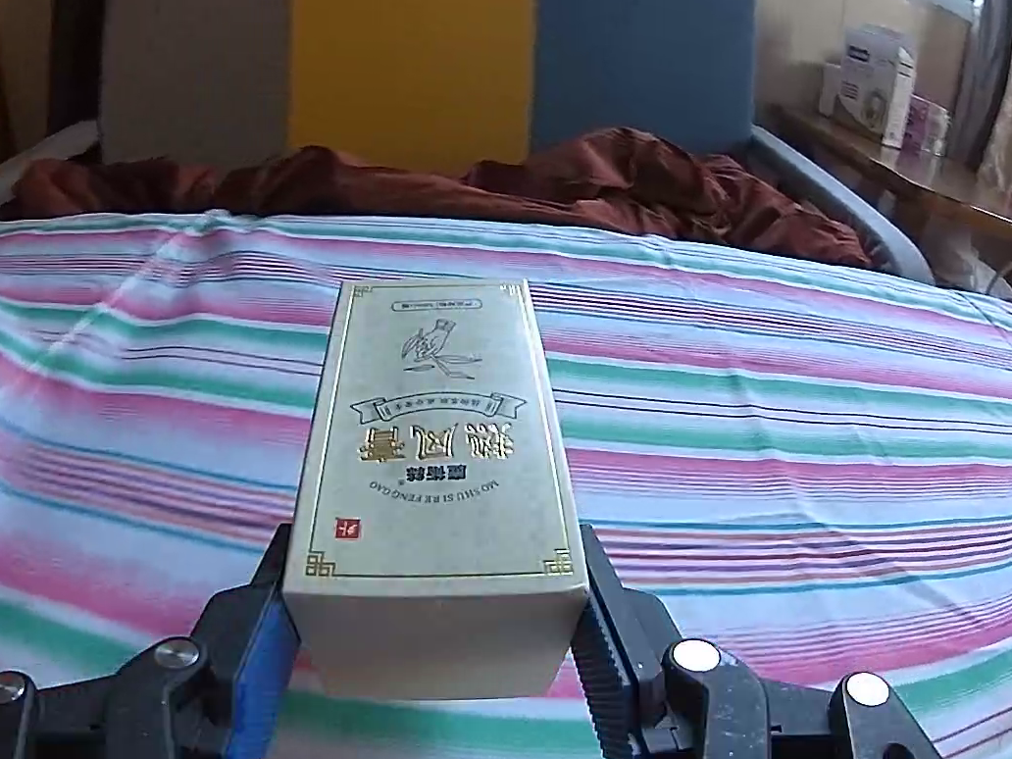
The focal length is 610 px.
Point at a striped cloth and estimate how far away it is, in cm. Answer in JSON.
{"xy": [840, 470], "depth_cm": 22.8}
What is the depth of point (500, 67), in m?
0.809
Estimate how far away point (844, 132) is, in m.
0.876
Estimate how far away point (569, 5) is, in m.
0.762
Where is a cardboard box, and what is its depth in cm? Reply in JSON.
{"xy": [432, 576], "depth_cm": 9.3}
